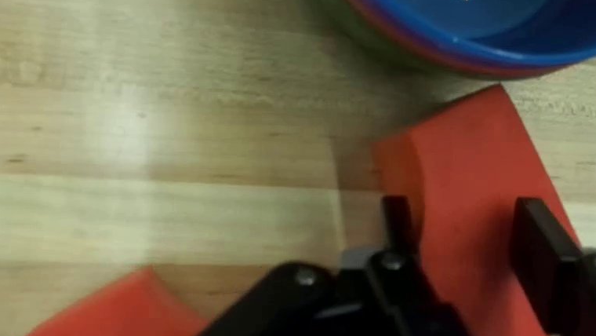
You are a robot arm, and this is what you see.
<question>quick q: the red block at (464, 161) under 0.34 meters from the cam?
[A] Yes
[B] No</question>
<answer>[A] Yes</answer>
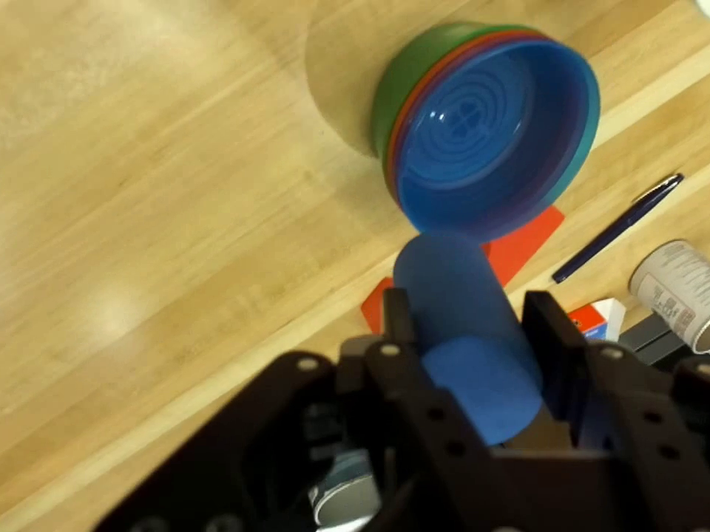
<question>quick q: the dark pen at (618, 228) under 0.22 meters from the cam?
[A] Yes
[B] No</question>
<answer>[B] No</answer>
